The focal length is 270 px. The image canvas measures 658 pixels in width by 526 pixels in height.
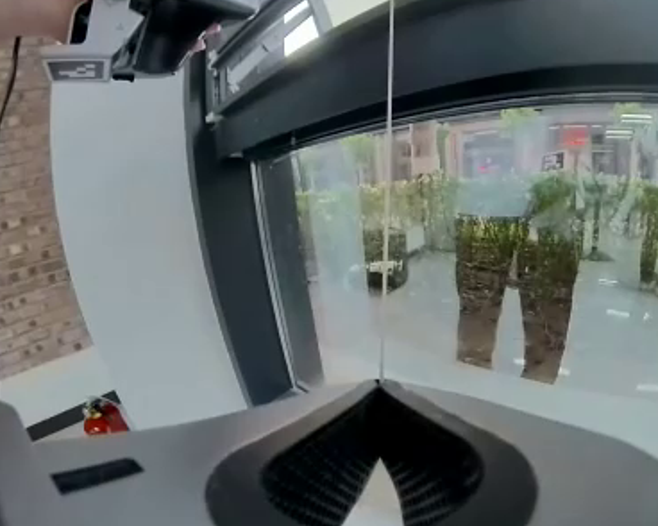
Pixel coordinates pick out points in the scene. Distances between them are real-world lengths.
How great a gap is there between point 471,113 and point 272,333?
580mm

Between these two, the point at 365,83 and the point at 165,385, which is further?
the point at 165,385

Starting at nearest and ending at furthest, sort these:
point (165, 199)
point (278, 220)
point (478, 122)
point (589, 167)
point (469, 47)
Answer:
1. point (469, 47)
2. point (589, 167)
3. point (478, 122)
4. point (165, 199)
5. point (278, 220)

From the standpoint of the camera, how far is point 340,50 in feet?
0.795

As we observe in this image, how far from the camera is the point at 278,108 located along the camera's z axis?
338 mm

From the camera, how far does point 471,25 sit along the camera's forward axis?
0.485 ft

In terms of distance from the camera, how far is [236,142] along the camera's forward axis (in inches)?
17.09

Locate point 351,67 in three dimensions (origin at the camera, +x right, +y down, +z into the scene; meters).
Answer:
(0.016, -0.200, 0.239)

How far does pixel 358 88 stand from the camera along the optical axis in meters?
0.242

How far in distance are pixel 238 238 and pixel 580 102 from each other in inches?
22.86

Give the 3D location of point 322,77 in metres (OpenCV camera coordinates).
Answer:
(-0.014, -0.207, 0.270)

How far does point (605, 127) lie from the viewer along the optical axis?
0.539 ft

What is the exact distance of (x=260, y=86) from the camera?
0.339 m

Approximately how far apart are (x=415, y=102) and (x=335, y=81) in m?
0.091

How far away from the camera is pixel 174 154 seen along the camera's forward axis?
1.590 ft

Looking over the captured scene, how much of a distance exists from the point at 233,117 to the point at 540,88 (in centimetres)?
44.6

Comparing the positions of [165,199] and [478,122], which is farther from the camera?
[165,199]

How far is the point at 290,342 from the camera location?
2.117 ft

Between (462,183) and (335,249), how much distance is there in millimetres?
270

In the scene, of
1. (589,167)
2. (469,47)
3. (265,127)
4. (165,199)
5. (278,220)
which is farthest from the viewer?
(278,220)

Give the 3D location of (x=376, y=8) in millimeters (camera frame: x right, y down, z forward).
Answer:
(33, -238, 191)

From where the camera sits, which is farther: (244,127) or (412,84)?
(244,127)

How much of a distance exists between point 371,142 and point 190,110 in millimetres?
351
